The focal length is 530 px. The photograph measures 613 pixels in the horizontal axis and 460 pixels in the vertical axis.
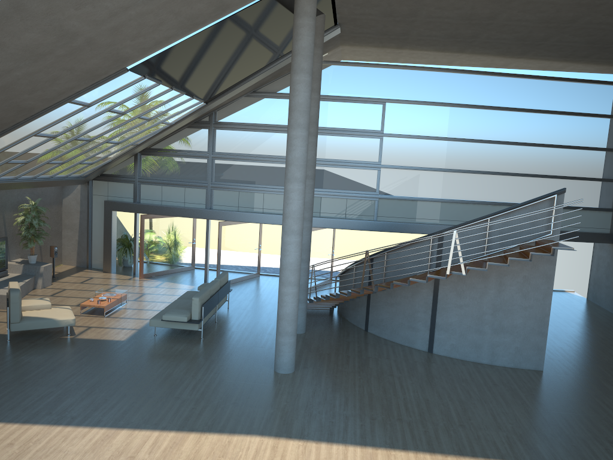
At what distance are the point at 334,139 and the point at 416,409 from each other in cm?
882

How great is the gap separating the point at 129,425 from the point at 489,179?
1212 centimetres

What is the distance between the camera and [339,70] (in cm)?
1510

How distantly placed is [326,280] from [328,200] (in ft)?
9.41

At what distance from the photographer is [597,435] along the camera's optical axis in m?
8.04

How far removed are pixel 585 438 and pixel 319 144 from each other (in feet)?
32.9

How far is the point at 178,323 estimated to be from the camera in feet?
36.5

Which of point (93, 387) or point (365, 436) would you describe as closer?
point (365, 436)

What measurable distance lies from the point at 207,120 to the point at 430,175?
22.1 feet

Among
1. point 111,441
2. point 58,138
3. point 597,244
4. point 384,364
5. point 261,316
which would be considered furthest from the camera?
point 597,244

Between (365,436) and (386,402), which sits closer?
(365,436)

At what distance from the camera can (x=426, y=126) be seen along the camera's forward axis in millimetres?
15277

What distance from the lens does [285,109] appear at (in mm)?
15331

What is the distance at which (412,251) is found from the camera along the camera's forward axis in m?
11.3

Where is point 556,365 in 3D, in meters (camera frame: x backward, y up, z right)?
(-10.95, -2.79, 5.16)

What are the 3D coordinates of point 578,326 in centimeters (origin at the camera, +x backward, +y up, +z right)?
(-1393, -254, 714)

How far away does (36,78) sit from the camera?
801 cm

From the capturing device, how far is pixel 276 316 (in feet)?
43.2

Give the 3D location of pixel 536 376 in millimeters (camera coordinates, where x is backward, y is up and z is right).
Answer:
(-10260, -2829, 4437)

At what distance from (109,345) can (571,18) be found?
37.8 ft

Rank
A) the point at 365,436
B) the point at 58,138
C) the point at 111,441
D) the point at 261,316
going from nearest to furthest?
the point at 111,441, the point at 365,436, the point at 58,138, the point at 261,316

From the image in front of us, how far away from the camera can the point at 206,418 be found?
25.6 ft

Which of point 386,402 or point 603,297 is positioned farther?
point 603,297
